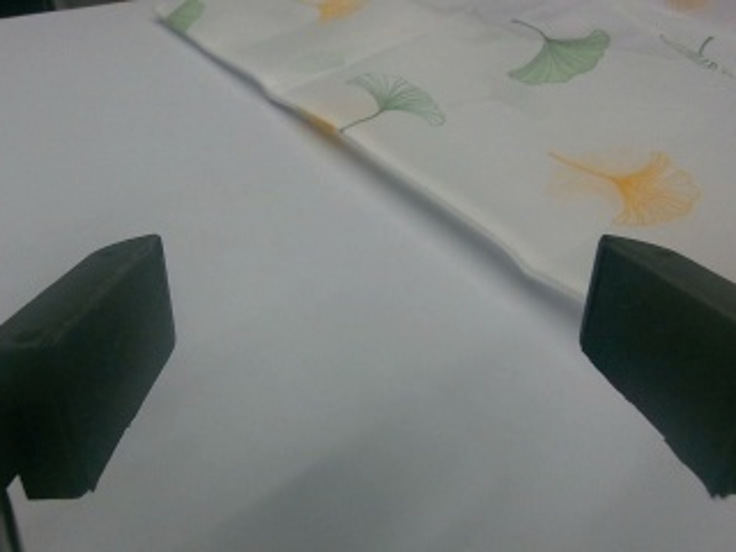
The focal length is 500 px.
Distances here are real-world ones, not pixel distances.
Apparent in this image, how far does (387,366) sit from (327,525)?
0.050 m

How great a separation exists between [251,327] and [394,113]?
0.156 metres

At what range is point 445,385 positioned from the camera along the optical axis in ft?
0.498

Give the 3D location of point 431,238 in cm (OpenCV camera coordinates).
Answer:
(2.5, -1.5, 20.3)

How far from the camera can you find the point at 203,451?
12.8cm

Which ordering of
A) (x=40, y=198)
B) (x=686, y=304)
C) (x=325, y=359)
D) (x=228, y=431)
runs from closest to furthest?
1. (x=686, y=304)
2. (x=228, y=431)
3. (x=325, y=359)
4. (x=40, y=198)

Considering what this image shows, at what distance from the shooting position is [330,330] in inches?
6.41

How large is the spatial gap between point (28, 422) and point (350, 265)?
5.24 inches

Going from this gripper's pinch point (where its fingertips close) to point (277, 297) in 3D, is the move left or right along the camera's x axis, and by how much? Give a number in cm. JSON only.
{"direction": "left", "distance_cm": 3.1}

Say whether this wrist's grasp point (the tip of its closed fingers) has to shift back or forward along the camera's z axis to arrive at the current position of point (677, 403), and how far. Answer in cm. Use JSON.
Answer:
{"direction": "back", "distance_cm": 2.8}

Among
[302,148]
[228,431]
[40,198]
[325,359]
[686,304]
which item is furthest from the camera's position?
[302,148]

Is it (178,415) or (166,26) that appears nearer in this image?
(178,415)

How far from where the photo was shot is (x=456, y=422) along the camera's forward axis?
143 mm

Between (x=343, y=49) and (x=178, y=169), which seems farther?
(x=343, y=49)

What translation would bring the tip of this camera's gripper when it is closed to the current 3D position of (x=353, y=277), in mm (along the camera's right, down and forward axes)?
(-5, 5, 74)

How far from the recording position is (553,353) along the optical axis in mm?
166

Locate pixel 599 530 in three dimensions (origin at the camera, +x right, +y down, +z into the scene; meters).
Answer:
(0.057, 0.063, 0.125)

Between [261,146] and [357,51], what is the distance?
120mm

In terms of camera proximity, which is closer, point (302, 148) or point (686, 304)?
point (686, 304)

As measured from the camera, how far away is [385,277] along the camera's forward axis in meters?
0.184

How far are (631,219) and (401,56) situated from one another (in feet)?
0.586

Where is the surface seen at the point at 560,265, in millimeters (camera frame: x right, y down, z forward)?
(72, -4, 192)

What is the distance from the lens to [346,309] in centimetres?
17.0

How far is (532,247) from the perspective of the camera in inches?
7.76

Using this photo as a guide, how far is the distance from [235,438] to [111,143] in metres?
0.172

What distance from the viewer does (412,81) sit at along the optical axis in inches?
11.51

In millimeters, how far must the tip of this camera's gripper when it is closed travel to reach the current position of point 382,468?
59
